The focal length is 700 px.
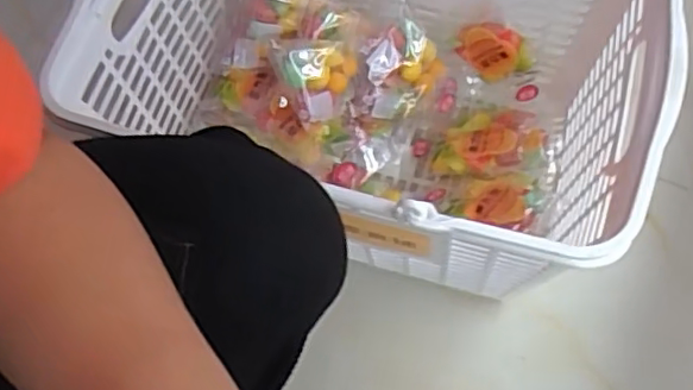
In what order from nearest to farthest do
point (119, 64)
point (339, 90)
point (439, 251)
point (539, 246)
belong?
1. point (539, 246)
2. point (439, 251)
3. point (119, 64)
4. point (339, 90)

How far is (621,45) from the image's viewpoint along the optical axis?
0.567 metres

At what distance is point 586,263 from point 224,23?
1.477ft

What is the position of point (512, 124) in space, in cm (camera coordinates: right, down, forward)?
(16.2, -6.9, 67.2)

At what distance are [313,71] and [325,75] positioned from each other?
0.011 metres

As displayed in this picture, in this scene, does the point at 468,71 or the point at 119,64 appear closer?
the point at 119,64

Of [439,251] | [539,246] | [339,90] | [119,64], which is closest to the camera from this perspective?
[539,246]

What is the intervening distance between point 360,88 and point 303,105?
2.40 inches

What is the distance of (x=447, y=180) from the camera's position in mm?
674

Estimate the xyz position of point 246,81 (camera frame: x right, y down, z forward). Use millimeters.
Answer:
(-98, -112, 684)

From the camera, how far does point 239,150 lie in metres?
0.373

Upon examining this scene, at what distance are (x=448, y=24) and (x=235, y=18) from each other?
0.719ft

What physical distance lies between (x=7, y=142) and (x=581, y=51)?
1.747 feet

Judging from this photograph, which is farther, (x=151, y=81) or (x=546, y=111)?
(x=546, y=111)

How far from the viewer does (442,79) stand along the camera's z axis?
687mm

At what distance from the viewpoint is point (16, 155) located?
10.62 inches

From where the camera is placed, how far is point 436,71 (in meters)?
0.677

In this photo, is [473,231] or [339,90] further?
[339,90]

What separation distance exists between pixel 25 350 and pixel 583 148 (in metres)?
0.479

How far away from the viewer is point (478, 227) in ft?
1.433

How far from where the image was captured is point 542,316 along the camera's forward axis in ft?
2.107

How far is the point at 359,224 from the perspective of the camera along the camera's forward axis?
0.523 metres

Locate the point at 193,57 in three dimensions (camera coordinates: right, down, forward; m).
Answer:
(-0.150, -0.135, 0.682)
